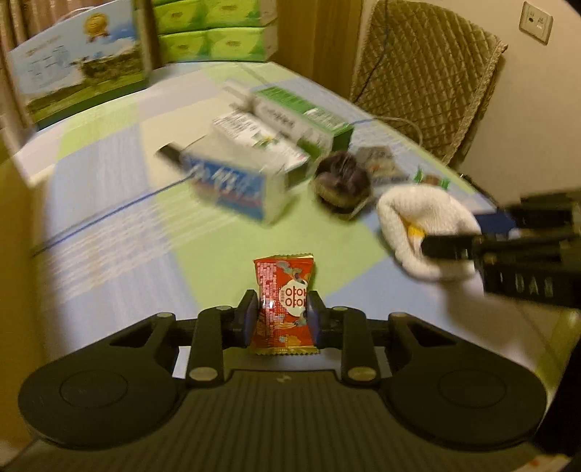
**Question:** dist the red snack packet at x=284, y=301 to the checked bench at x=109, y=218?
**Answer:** Looks like 20.0 cm.

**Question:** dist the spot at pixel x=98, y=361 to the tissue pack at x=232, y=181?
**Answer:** Looks like 16.8 cm.

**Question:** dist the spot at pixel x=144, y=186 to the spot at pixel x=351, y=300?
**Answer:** Looks like 23.0 cm.

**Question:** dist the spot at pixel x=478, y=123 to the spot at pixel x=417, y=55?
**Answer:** Looks like 25.8 cm.

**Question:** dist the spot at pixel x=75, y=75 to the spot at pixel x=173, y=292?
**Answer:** Looks like 48.5 cm.

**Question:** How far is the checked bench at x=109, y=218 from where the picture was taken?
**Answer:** Depth: 22.9 cm.

